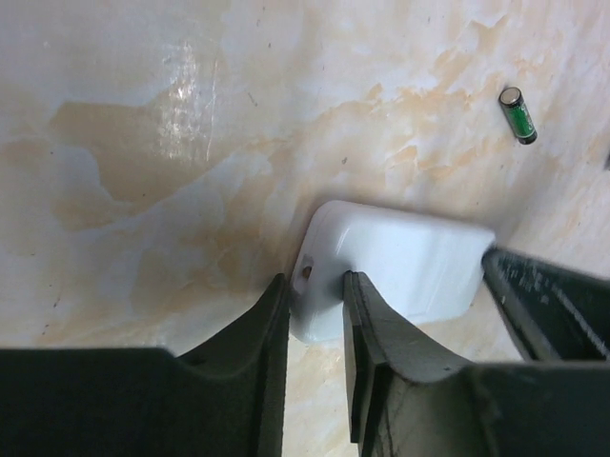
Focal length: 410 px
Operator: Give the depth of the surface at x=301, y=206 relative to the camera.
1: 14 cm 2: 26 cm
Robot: 1
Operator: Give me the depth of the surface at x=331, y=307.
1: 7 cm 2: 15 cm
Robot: 2
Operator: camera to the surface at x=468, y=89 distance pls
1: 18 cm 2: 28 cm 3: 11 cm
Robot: 1
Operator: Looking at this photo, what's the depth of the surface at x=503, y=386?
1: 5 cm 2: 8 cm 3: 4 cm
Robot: 3
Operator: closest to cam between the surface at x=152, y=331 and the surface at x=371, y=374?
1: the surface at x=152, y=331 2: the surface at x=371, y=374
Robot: 2
